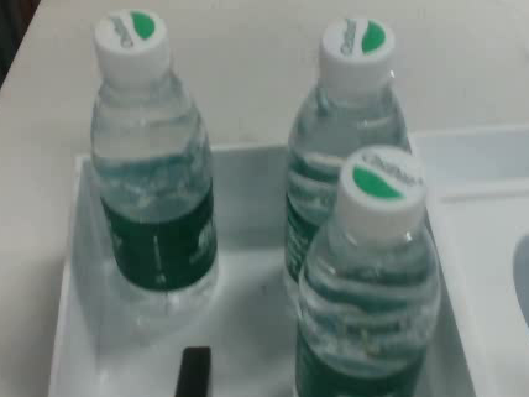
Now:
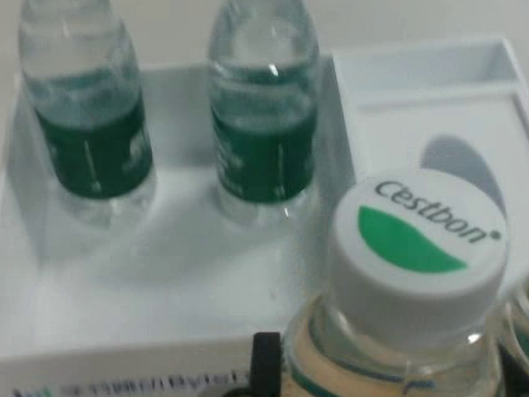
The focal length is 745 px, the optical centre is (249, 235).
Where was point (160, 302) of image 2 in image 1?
out of view
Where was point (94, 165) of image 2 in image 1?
[160, 257]
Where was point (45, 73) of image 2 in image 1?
[117, 167]
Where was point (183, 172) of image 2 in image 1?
[246, 254]
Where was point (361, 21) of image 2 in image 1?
[422, 92]
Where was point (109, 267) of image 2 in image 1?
[169, 361]
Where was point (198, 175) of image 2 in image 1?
[263, 257]
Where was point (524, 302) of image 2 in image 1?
out of view
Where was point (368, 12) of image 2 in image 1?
[429, 83]
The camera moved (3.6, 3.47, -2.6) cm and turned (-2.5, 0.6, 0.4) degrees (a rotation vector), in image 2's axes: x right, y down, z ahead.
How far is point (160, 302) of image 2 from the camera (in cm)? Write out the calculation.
Match in image 1: out of view, so can't triangulate
Estimated depth ≈ 44.6 cm
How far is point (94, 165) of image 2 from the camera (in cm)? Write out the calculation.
Match in image 1: (160, 257)
Lens distortion: small
Without the rotation = (160, 257) rotated by (2.5, -0.6, -0.4) degrees = (152, 225)
Disparity in y = 225 - 165 = 60 px
Pixels from centre = 225 - 235 = -10 px
Depth = (focal length * move down - pixels from centre * move ahead) / disparity = (745 * 3.47 - (-10) * (-2.6)) / 60 = (2585.15 - 26) / 60 = 2559.15 / 60 = 42.7 cm
